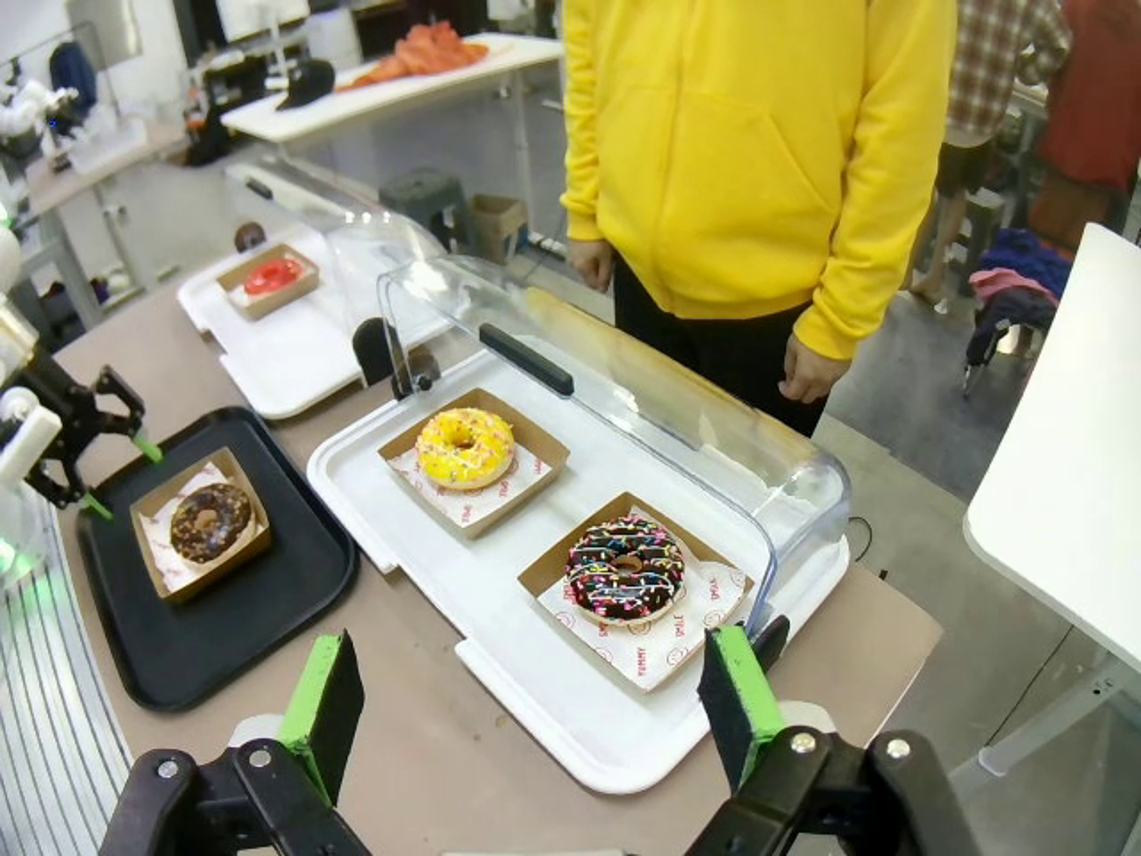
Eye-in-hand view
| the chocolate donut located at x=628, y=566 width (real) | 9.0 cm |
